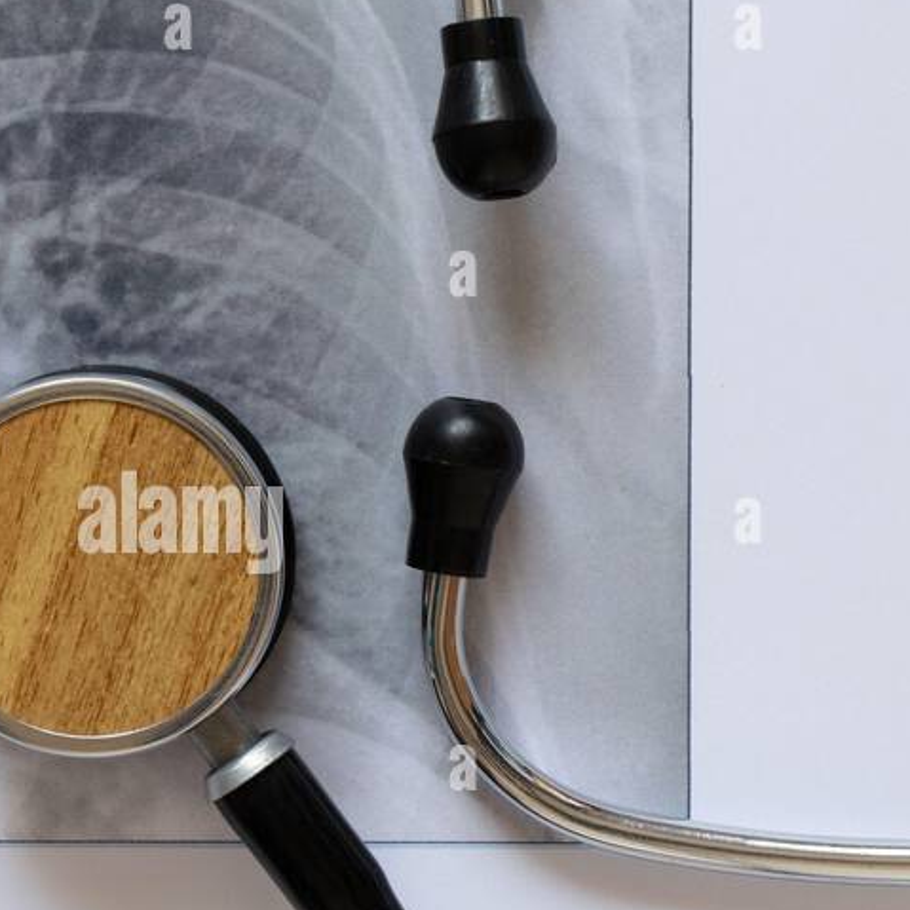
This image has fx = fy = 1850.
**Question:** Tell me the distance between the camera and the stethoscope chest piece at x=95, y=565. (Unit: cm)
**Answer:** approx. 21.2 centimeters

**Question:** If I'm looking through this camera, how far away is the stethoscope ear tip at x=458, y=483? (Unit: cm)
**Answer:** approx. 21.1 centimeters

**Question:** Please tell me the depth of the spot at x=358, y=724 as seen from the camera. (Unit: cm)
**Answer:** approx. 22.7 centimeters

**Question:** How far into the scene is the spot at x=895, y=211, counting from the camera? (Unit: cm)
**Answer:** approx. 22.4 centimeters

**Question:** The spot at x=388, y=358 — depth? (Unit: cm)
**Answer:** approx. 22.6 centimeters

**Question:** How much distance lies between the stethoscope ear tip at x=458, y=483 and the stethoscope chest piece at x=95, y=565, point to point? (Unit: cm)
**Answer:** approx. 4.3 centimeters

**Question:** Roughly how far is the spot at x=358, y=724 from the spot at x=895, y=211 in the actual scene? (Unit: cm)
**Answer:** approx. 9.0 centimeters

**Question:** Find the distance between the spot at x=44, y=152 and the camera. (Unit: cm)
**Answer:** approx. 22.5 centimeters

